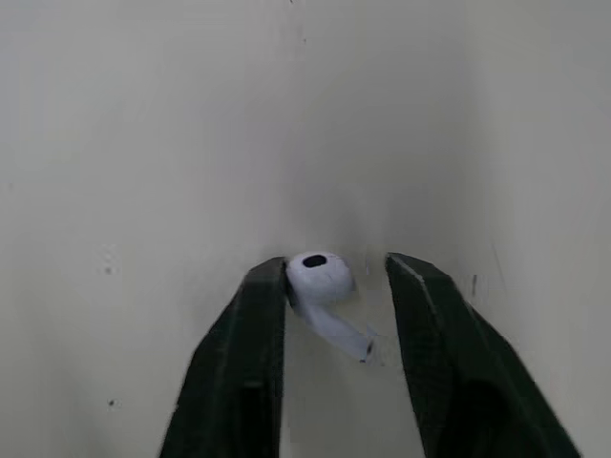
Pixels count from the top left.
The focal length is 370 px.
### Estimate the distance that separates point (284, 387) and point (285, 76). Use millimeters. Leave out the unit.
83

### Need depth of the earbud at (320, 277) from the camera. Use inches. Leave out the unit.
3.6

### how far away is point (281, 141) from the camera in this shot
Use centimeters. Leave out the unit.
10.0

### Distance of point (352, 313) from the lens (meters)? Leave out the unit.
0.103

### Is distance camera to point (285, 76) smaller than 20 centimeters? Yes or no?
yes

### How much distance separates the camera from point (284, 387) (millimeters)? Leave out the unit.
98

